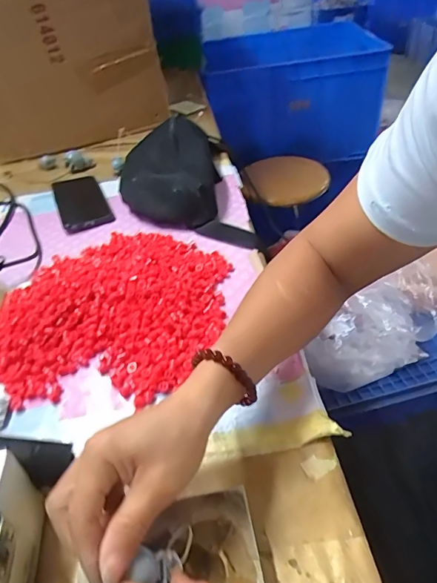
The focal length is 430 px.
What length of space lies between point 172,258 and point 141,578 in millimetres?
362

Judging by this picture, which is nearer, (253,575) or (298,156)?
(253,575)

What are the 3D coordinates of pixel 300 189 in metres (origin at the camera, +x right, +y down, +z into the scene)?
(0.293, -0.364, 1.550)

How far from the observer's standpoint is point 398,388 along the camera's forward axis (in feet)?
2.740

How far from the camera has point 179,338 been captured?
440mm

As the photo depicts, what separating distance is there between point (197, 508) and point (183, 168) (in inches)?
17.91

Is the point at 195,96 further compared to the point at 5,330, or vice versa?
the point at 195,96

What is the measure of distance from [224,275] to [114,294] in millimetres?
133

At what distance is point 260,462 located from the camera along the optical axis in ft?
1.121

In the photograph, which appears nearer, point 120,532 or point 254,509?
point 120,532

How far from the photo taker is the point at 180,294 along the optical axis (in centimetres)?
47.6

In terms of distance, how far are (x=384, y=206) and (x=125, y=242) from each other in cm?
38.9

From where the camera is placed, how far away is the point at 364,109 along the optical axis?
5.456ft

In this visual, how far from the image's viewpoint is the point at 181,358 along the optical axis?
1.387ft

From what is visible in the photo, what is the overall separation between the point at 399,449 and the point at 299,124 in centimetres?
136.4

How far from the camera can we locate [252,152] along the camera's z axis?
1.429 meters

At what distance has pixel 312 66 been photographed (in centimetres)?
151.0

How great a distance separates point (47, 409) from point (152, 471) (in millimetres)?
208

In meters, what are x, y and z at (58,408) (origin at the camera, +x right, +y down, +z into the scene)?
(-0.152, 0.111, 0.411)

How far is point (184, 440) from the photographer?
0.257m

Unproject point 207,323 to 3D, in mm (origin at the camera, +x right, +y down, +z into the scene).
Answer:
(-12, 33, 459)

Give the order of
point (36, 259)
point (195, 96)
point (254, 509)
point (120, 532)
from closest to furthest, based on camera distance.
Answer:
point (120, 532), point (254, 509), point (36, 259), point (195, 96)

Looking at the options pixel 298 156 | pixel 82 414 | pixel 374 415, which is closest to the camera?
pixel 82 414
